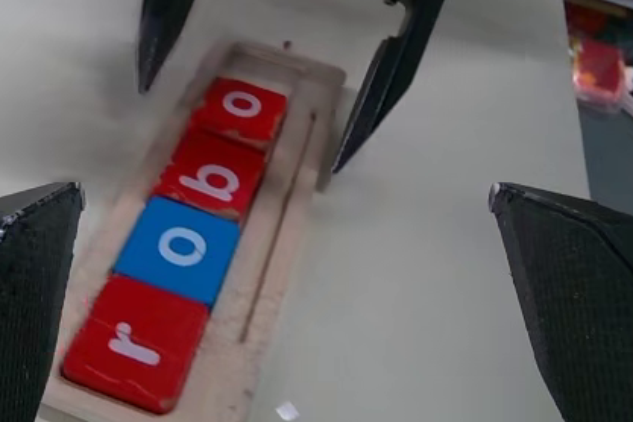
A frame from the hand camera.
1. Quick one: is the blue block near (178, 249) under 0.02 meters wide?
Nope
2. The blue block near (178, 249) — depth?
18.1 centimeters
